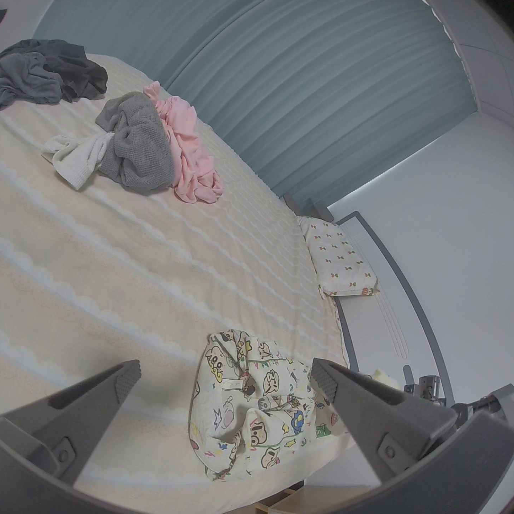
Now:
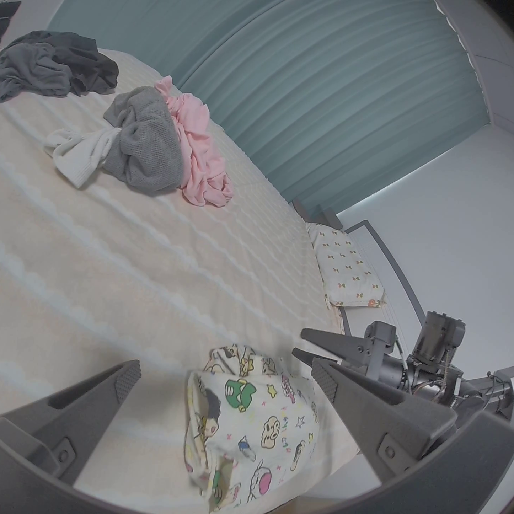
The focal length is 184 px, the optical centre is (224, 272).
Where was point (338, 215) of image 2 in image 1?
[329, 208]
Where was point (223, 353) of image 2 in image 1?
[220, 337]
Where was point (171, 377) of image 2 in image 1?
[172, 360]
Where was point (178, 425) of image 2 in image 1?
[182, 404]
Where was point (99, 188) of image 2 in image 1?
[96, 189]
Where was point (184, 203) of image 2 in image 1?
[176, 201]
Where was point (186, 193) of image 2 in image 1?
[178, 191]
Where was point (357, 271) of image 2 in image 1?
[350, 261]
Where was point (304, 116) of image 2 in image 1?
[291, 112]
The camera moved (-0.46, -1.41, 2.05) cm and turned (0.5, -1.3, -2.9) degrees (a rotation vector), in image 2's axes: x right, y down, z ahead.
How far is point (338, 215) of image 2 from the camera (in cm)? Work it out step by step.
Same point in image 1: (329, 208)
Lens distortion: too large to triangulate
Estimated depth ~ 154.8 cm
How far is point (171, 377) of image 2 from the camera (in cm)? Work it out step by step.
Same point in image 1: (172, 360)
Lens distortion: too large to triangulate
Estimated depth ~ 19.3 cm
